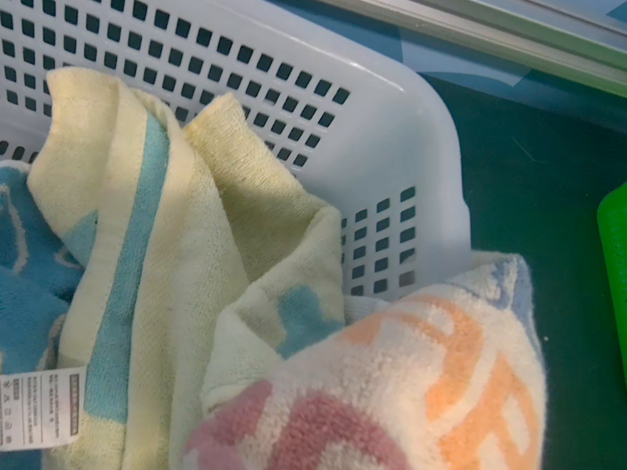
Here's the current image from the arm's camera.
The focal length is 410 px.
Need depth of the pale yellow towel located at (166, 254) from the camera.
It's about 7.3 inches away.

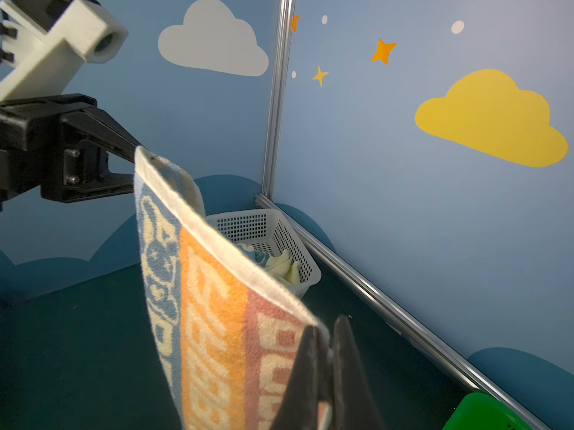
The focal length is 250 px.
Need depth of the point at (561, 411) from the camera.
It's about 17.1 inches away.

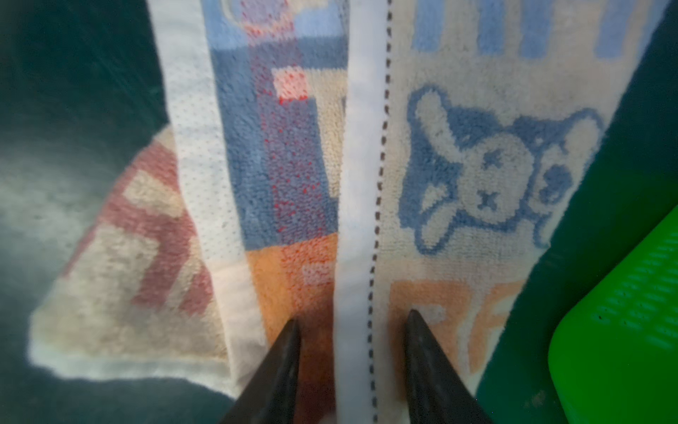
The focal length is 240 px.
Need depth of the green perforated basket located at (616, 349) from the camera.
It's about 5.2 inches away.

